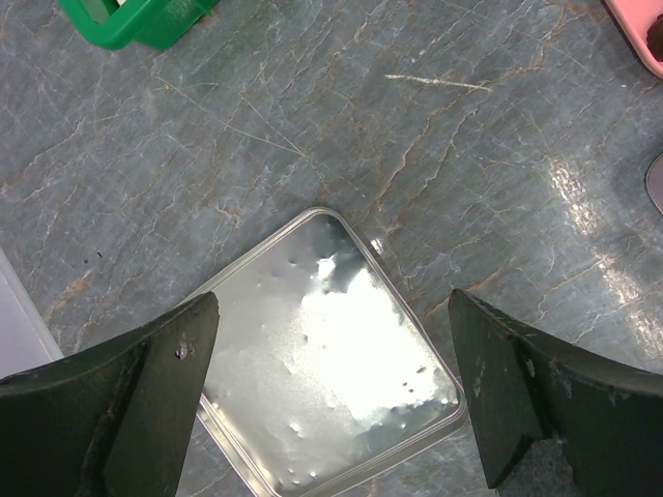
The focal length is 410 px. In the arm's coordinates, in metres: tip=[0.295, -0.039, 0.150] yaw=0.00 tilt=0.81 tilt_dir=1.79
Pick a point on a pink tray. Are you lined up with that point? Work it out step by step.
Pink tray: at (640, 18)
Spot straight below the gripper: (379, 257)
Error right in the picture ~ 0.149 m
Error up in the picture ~ 0.142 m
Picture right, in the arm's axes = (cos(yaw), sin(yaw)) = (cos(0.00), sin(0.00)) = (1.000, 0.000)
Picture up, in the arm's axes = (-sin(yaw), cos(yaw)) = (0.000, 1.000)
Move = error right * picture right + error up * picture up = 0.149 * (1.000, 0.000) + 0.142 * (0.000, 1.000) = (0.149, 0.142) m
New position = tip + move = (0.295, -0.039) + (0.149, 0.142) = (0.444, 0.103) m
Distance to move = sqrt(0.149**2 + 0.142**2) = 0.206 m
Lined up (within 0.02 m)? 0.206 >= 0.02, so no
